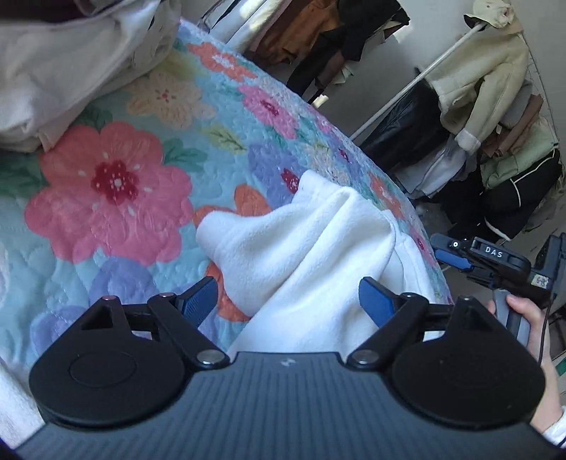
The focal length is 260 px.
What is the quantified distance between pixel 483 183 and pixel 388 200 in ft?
3.244

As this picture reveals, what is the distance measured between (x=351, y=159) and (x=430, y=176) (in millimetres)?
798

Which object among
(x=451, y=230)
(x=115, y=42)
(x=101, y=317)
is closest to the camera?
(x=101, y=317)

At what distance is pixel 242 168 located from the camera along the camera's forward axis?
32.4 centimetres

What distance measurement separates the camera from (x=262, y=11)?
716 millimetres

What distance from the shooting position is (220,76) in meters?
0.466

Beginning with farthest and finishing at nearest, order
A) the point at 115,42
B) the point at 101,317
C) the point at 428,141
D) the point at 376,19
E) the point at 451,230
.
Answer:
the point at 451,230 → the point at 428,141 → the point at 376,19 → the point at 115,42 → the point at 101,317

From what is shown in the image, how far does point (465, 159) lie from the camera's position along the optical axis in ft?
3.755

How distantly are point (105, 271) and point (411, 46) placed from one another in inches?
60.03

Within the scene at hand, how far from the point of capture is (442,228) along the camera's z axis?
1.650 m

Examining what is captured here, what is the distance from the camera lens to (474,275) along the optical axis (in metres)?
0.279

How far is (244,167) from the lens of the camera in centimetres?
33.0

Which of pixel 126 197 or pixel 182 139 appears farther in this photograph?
pixel 182 139

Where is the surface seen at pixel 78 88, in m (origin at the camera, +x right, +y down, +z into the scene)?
(-0.171, -0.106, 0.146)

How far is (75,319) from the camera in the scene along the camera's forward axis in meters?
0.116

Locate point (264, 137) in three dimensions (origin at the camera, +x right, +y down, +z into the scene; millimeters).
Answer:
(-35, -131, 415)

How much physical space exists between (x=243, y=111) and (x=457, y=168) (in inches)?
49.65

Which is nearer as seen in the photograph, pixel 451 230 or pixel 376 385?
pixel 376 385

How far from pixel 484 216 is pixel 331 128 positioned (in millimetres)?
1239

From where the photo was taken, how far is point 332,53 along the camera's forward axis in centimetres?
87.0

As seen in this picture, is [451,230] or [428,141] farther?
[451,230]

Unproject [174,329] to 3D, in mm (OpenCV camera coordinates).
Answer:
(-34, 34, 71)

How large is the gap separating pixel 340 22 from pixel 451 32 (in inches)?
29.16
